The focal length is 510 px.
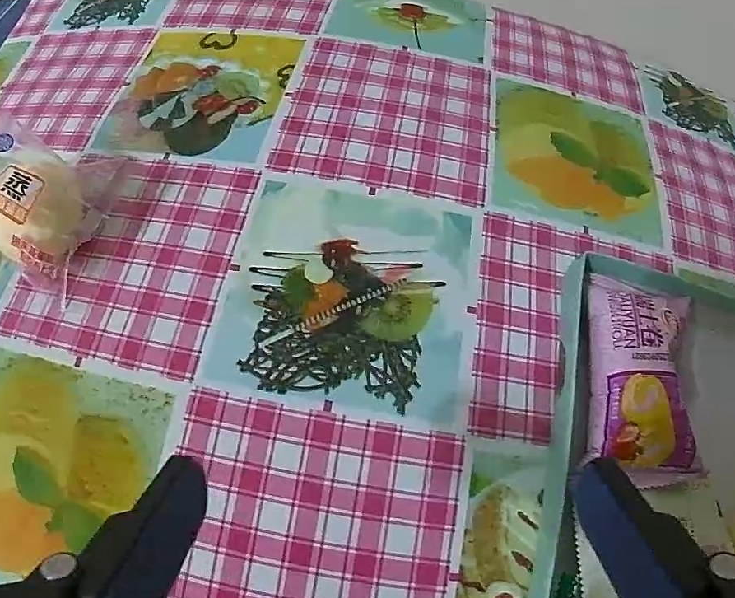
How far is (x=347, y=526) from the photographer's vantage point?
0.622ft

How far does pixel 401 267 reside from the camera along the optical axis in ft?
0.82

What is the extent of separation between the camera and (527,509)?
196 mm

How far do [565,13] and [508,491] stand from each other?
1.196 ft

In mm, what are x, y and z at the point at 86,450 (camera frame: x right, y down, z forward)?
(-126, 65, 194)

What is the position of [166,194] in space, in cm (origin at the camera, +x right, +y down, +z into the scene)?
(-11.1, -5.8, 26.0)

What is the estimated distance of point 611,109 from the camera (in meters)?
0.32

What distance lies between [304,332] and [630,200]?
21.1 cm

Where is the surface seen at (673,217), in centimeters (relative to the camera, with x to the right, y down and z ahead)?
(19.4, -5.4, 27.7)

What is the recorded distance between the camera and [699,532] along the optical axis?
166mm

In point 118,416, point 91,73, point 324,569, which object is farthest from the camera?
point 91,73

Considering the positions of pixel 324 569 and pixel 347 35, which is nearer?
pixel 324 569

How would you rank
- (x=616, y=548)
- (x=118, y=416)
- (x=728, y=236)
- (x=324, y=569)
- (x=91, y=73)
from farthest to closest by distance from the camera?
(x=91, y=73) > (x=728, y=236) > (x=118, y=416) > (x=324, y=569) > (x=616, y=548)

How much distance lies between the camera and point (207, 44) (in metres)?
0.31

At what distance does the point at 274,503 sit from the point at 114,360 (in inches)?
3.94

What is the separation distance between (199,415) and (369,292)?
0.317ft

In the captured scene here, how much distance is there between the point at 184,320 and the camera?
0.23m

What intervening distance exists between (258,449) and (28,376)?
12.4 cm

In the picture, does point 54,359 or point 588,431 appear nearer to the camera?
point 588,431

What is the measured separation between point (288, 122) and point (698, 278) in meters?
0.27

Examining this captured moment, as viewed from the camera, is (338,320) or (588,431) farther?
(338,320)

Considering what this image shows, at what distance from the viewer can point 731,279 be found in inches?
10.46

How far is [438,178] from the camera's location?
273 mm
